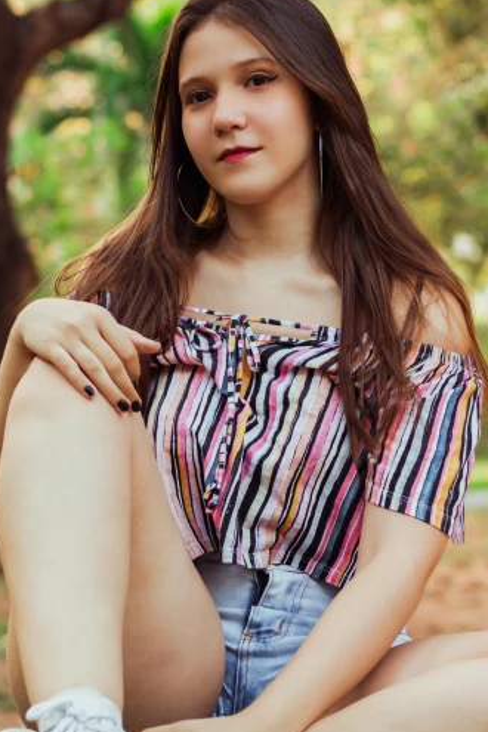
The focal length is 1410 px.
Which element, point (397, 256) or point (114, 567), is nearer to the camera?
point (114, 567)

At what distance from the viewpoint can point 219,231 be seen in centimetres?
261

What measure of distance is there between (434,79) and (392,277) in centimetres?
1687

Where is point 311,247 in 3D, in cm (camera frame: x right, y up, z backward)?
(12, 21, -250)

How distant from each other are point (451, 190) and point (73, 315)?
1408 centimetres

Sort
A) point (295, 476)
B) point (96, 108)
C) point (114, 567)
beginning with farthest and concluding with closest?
point (96, 108) → point (295, 476) → point (114, 567)

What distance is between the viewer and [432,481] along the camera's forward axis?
2.15 metres

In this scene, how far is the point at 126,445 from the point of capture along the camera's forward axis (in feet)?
6.30

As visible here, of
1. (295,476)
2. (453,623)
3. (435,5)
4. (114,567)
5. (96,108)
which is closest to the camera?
(114,567)

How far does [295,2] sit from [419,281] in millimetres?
526

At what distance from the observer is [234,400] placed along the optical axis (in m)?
2.27

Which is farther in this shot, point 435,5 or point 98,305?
point 435,5

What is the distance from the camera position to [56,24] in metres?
8.86

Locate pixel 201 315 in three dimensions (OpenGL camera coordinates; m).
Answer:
(-0.07, 0.08, -2.38)

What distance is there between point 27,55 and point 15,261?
1300mm

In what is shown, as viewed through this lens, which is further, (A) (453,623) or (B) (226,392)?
(A) (453,623)

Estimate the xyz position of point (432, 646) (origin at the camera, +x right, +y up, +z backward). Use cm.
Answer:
(29, -43, -214)

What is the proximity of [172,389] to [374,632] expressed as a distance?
1.81 feet

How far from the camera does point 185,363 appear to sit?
91.6 inches

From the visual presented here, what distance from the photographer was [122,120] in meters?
13.6

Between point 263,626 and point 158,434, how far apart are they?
1.16 feet

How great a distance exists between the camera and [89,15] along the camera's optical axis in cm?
888

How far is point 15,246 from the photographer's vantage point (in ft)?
29.9
